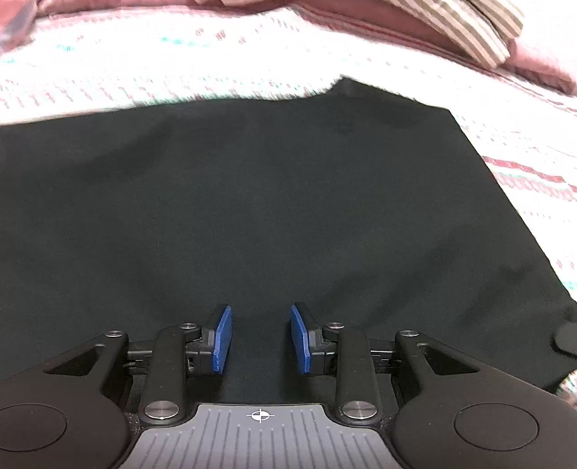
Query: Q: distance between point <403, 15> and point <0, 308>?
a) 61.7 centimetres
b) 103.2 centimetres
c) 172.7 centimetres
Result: a
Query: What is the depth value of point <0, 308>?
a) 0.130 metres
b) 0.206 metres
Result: a
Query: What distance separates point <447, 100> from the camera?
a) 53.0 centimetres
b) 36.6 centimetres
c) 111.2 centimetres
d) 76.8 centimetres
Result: b
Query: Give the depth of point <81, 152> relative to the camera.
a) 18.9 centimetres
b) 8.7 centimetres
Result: a
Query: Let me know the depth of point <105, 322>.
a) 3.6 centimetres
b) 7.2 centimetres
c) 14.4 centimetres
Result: c
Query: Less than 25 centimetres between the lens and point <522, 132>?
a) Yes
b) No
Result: b
